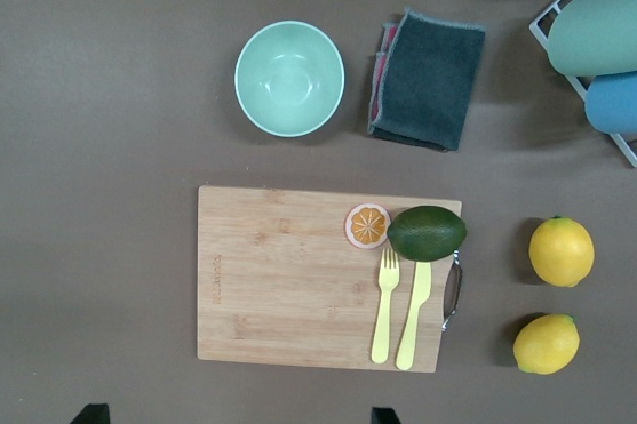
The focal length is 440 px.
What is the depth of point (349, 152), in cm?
54.9
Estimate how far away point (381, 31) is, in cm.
51.4
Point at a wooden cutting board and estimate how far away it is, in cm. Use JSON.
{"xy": [294, 272], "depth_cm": 57.4}
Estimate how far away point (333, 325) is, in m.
0.591
